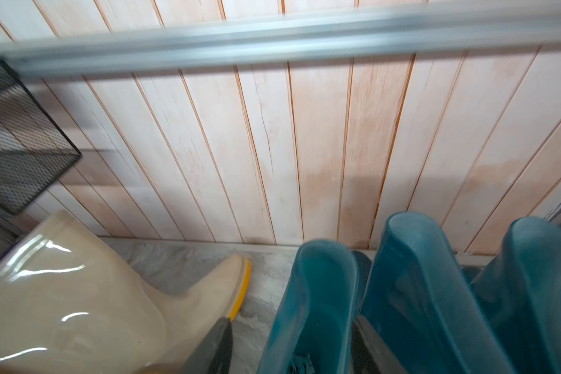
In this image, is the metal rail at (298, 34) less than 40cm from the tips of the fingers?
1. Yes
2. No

1. Yes

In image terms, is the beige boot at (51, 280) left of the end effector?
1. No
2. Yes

2. Yes

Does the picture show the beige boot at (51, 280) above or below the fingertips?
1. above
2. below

1. above

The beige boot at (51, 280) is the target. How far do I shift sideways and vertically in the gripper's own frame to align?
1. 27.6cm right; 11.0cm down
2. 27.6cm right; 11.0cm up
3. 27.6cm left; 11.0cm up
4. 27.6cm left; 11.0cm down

4. 27.6cm left; 11.0cm down

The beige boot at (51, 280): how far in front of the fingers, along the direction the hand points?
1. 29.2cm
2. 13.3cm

2. 13.3cm

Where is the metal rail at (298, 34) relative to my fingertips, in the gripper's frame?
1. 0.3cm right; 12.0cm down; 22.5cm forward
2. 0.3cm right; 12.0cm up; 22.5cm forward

2. 0.3cm right; 12.0cm up; 22.5cm forward

